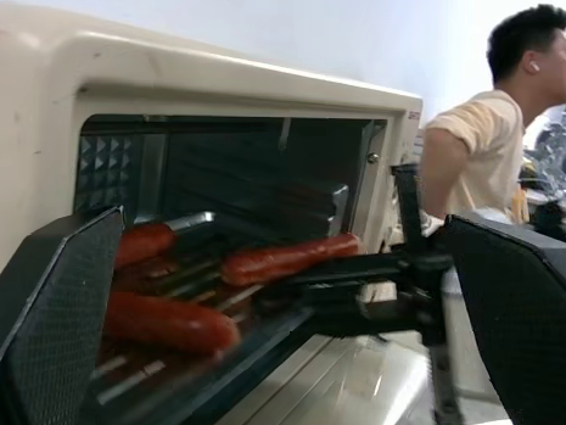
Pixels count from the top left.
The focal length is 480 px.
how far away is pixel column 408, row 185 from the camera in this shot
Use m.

Approximately 0.225 m

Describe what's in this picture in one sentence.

A wrist or gripper camera looks into an open cream toaster oven with red sausages on a dark tray, with black gripper parts in the foreground and a person in a light shirt standing off to the right.

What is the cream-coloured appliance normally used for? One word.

Cooking

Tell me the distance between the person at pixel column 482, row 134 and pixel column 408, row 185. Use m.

Approximately 0.839 m

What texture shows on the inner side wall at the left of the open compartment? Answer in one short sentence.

It has a grid of raised, pyramid-like diamond bumps.

